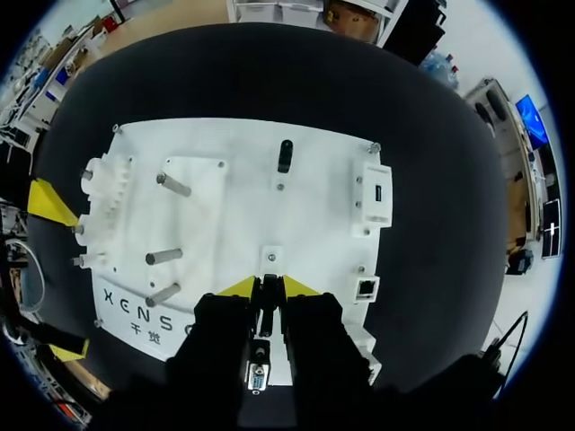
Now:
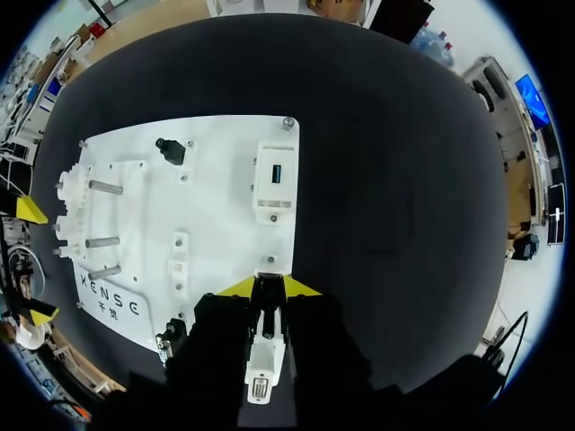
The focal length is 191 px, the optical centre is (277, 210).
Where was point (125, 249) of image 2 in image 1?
[191, 263]
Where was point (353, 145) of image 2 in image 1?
[414, 172]
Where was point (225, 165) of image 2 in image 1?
[322, 179]
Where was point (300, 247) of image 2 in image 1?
[380, 256]
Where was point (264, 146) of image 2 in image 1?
[368, 167]
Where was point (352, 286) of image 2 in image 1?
[411, 288]
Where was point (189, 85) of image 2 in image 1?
[266, 89]
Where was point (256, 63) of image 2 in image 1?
[332, 82]
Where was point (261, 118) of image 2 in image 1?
[350, 139]
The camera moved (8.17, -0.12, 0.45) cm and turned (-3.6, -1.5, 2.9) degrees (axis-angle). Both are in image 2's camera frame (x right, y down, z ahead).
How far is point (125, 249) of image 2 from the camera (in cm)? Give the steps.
In image 1: (191, 263)
Lens distortion: too large to triangulate
Estimated depth ≈ 13.8 cm
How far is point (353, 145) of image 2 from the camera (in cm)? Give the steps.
In image 1: (414, 172)
Lens distortion: too large to triangulate
Estimated depth ≈ 15.2 cm
